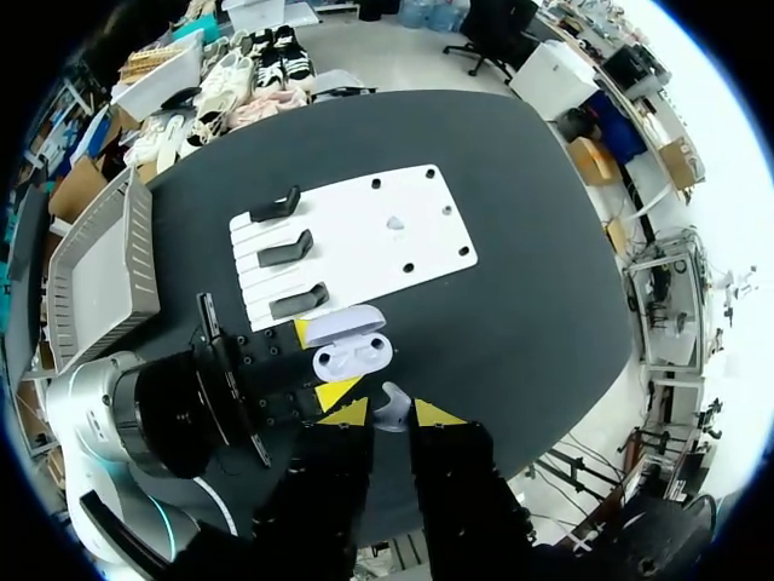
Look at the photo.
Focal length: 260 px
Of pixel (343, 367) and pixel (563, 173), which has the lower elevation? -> Pixel (563, 173)
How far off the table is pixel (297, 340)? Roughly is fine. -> 14 cm
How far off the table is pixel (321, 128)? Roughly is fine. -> 0 cm
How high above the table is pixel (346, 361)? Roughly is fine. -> 15 cm
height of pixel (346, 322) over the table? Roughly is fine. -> 16 cm
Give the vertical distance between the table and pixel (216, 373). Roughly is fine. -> 15 cm
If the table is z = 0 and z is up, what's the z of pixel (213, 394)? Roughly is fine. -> 15 cm
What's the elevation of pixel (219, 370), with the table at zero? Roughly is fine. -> 15 cm
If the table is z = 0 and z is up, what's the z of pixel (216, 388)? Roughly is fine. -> 15 cm
